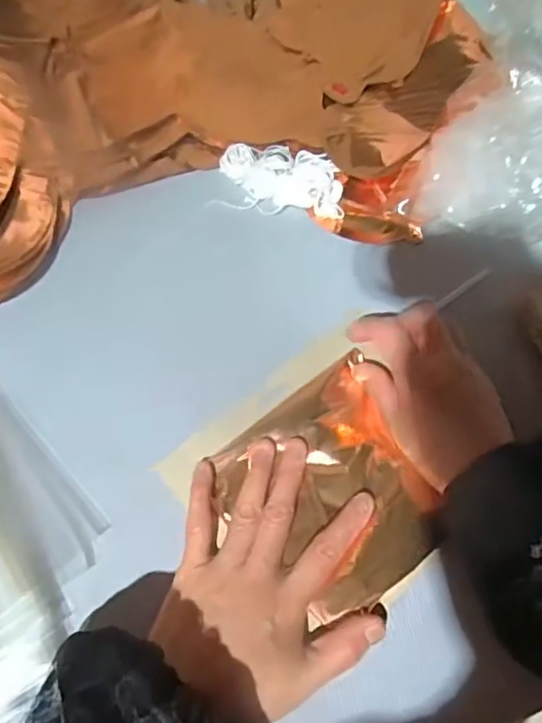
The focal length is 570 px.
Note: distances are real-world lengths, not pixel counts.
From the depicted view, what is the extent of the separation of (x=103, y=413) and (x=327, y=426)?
158 mm

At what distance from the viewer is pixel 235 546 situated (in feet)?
1.138

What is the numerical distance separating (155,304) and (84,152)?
0.548 feet

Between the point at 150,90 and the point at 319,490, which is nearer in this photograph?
the point at 319,490

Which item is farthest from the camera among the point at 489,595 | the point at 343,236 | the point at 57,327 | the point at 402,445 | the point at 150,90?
the point at 150,90

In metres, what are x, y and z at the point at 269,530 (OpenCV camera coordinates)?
(-0.001, 0.104, 0.353)

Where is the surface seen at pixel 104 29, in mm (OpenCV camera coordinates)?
(-170, -339, 585)

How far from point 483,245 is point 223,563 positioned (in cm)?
31.5

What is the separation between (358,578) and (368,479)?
0.063 metres

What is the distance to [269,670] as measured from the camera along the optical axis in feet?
1.008

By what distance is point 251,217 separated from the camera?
1.590ft

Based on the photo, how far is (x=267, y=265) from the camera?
0.473 metres

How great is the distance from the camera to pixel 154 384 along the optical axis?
1.392 ft

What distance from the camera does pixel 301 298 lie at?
1.523 feet

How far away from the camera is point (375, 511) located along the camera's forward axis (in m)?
0.362

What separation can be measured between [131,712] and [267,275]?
12.54 inches

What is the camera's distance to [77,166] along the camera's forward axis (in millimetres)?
500

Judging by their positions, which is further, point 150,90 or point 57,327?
point 150,90

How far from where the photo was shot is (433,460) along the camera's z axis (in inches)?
13.90

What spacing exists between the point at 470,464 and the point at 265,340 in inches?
7.19

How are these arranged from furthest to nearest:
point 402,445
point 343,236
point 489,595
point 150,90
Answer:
point 150,90, point 343,236, point 402,445, point 489,595

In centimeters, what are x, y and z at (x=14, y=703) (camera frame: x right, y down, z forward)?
(-14.1, 18.8, 31.5)

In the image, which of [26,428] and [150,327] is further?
[150,327]
